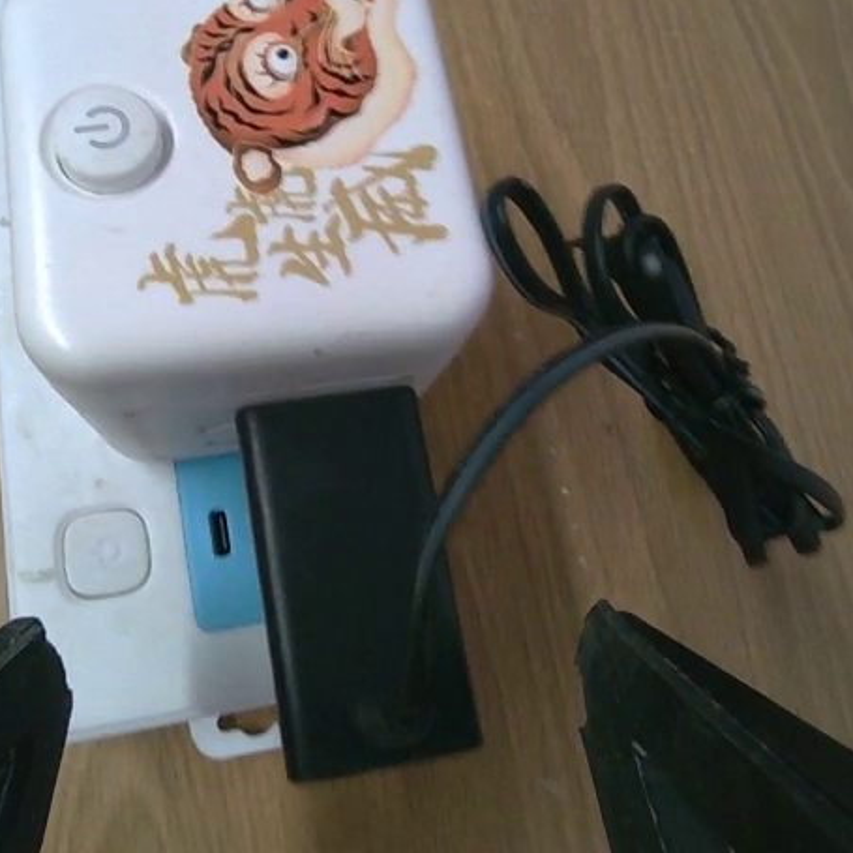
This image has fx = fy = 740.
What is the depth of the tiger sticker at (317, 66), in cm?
9.3
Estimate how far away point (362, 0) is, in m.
0.093
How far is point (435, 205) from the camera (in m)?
0.087
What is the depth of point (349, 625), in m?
0.090
